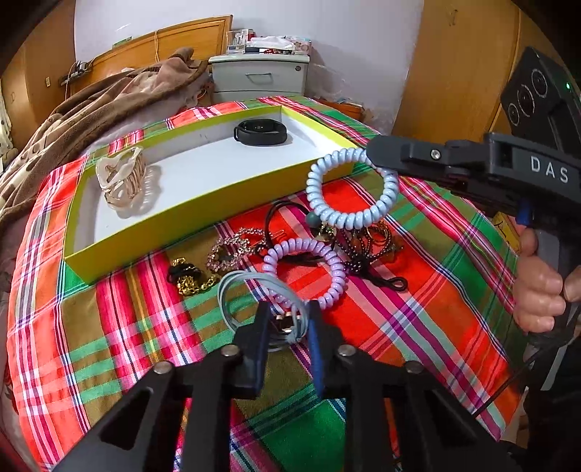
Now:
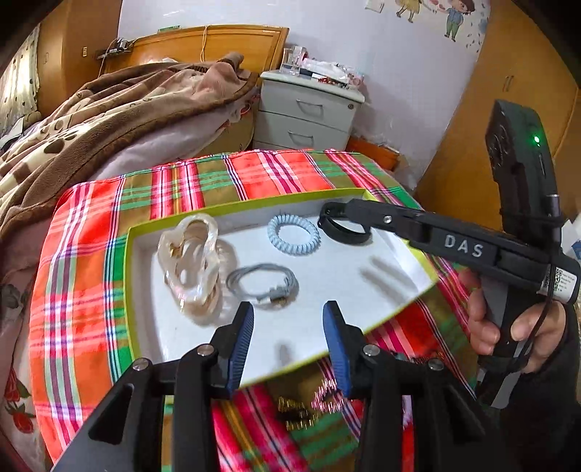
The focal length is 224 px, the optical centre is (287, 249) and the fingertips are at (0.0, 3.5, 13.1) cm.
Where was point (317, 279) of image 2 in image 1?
[226, 170]
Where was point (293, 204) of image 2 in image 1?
[212, 127]
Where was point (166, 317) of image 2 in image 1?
[102, 223]
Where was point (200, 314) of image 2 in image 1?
[122, 206]
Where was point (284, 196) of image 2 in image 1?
[200, 122]
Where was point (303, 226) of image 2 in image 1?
[223, 143]
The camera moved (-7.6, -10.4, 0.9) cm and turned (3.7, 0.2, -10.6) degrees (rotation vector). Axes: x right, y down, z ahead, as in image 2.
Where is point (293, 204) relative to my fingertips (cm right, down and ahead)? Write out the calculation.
In image 1: (212, 127)
Lens distortion: too large to triangulate
Depth by eye ≈ 24.2 cm
Right of the camera = (x - centre x) · depth / focal length = (293 - 287) · 24.2 / 224 = 0.6 cm
Down from the camera = (y - centre y) · depth / focal length = (204 - 249) · 24.2 / 224 = -4.9 cm
Offset = (right, down, depth) - fingertips = (0.6, -4.9, 24.2) - (0.0, 3.5, 13.1) = (0.6, -8.4, 11.1) cm
Between the fingers? no
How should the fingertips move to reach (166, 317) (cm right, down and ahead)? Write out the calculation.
In image 1: (102, 223)
Lens distortion: too large to triangulate
Depth by eye ≈ 15.6 cm
Right of the camera ≈ -9.8 cm
Down from the camera ≈ 5.5 cm
Offset = (right, down, depth) - fingertips = (-9.8, 5.5, 15.6) - (0.0, 3.5, 13.1) = (-9.8, 2.0, 2.5) cm
Between the fingers? no
